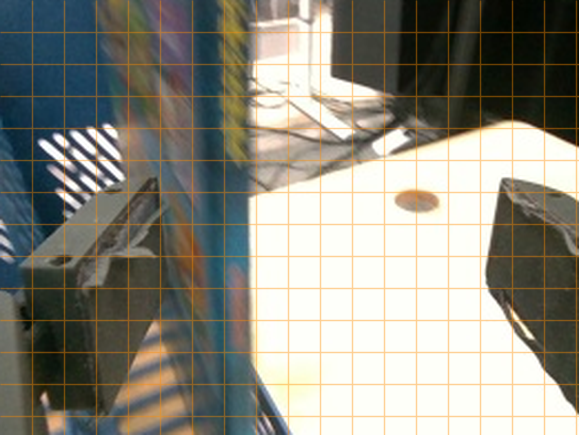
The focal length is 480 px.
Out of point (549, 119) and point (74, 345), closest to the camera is point (74, 345).
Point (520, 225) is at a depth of 9.3 cm.
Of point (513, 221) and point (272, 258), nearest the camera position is point (513, 221).
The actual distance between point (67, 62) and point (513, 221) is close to 28.8 cm.
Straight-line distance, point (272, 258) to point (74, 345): 35.7 cm.
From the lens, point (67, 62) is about 29.7 cm away.
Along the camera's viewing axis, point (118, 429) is 30.0 cm out.
